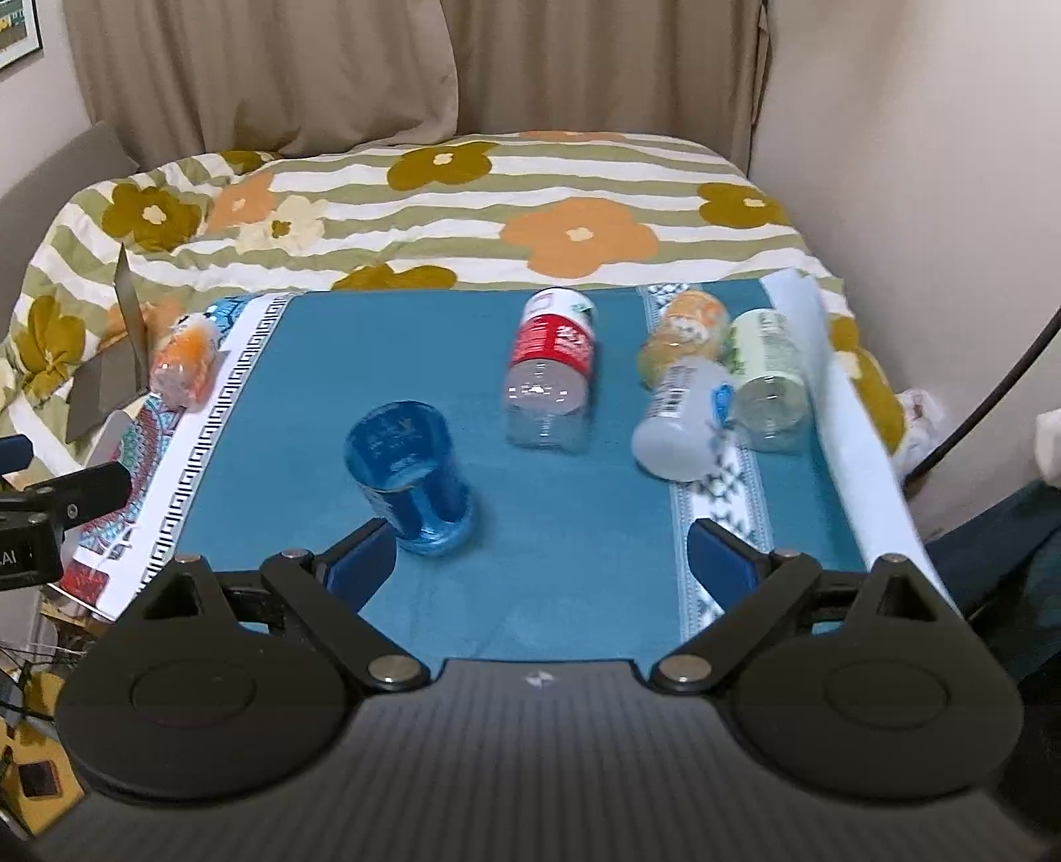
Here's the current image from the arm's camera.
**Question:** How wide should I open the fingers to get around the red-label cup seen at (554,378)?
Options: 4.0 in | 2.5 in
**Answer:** 2.5 in

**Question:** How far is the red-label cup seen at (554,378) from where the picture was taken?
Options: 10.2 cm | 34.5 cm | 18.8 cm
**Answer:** 34.5 cm

